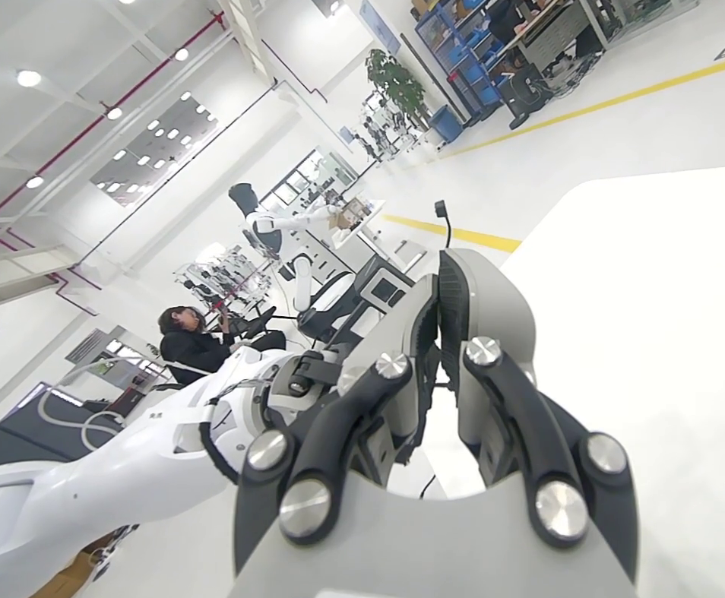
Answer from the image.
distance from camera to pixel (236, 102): 632 cm
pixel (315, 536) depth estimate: 6 cm
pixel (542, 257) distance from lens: 57 cm
